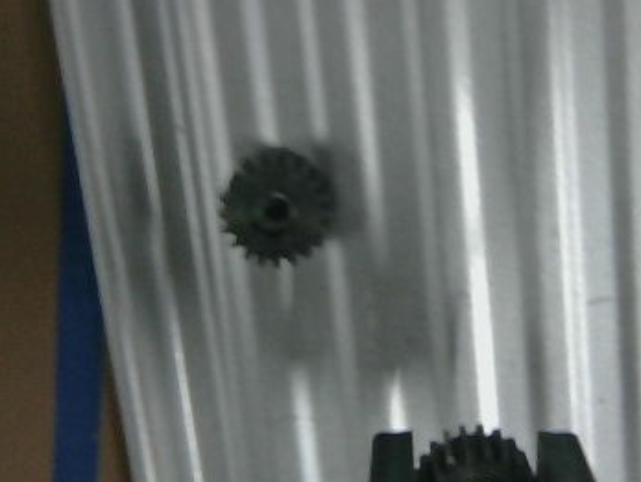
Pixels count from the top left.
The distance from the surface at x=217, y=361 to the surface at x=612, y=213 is nine centimetres.
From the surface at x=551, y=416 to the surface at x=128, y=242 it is ten centimetres.
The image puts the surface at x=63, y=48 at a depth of sixteen centimetres.
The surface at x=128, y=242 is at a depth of eighteen centimetres.
